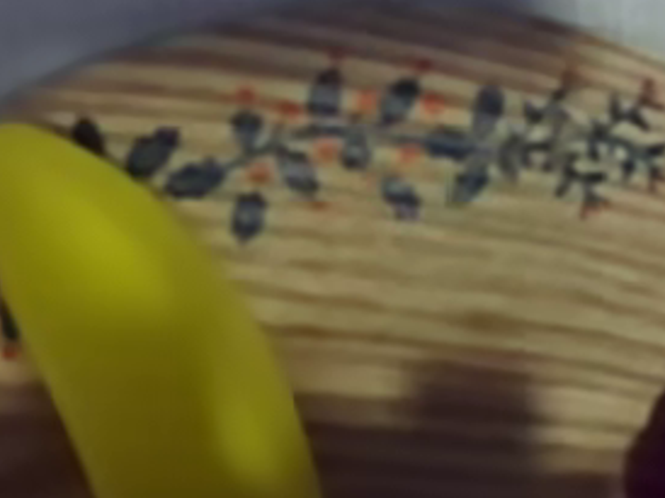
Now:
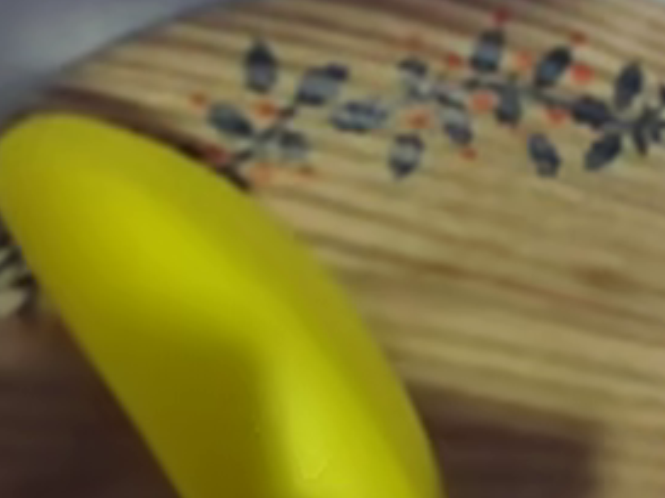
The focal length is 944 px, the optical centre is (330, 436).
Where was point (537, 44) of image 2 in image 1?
[379, 79]
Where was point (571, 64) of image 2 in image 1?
[420, 95]
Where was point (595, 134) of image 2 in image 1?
[457, 167]
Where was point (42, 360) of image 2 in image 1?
out of view
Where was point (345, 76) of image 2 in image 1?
[174, 140]
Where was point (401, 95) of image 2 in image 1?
[236, 153]
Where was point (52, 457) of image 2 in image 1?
out of view
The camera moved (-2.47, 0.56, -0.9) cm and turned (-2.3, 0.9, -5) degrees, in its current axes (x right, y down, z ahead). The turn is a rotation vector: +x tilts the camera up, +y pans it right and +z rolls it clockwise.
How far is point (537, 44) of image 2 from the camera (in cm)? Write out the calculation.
In image 1: (379, 79)
Lens distortion: too large to triangulate
Depth by eye ~ 14.9 cm
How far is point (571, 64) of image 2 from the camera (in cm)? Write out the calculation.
In image 1: (420, 95)
Lens distortion: too large to triangulate
Depth by eye ~ 15.1 cm
